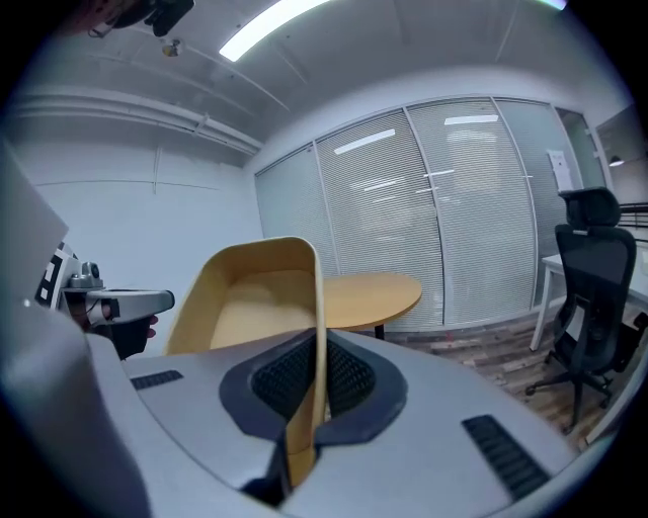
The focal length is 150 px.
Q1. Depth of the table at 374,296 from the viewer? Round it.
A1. 0.8 m.

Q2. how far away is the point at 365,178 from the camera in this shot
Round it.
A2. 1.5 m.

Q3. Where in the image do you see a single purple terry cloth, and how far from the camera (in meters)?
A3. I don't see any single purple terry cloth in this image.

